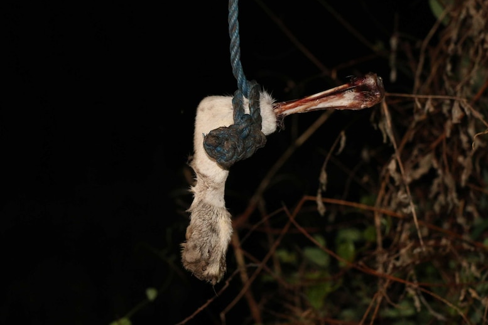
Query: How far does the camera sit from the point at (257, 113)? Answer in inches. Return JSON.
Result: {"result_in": 41.8}
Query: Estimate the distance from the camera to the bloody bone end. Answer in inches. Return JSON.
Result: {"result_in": 42.2}
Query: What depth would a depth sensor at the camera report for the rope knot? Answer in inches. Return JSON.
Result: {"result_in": 40.9}
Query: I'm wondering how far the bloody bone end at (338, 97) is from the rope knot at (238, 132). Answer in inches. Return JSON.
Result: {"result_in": 4.7}
